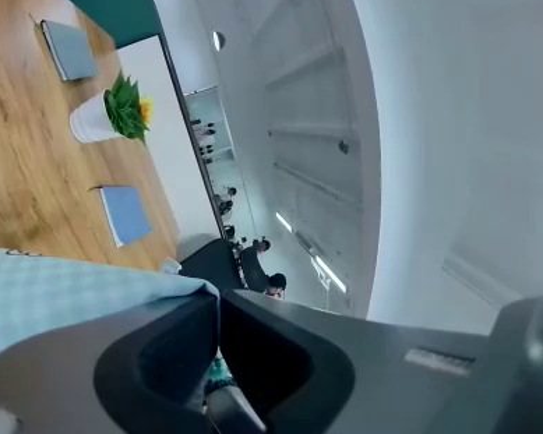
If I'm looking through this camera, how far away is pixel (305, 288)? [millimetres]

around 5559 millimetres

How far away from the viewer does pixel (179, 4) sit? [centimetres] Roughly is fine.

around 321 centimetres

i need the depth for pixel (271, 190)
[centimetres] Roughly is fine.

around 632 centimetres

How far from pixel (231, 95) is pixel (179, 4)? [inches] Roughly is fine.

around 109 inches

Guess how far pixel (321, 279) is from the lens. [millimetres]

around 5144 millimetres

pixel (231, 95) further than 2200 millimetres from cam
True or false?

true

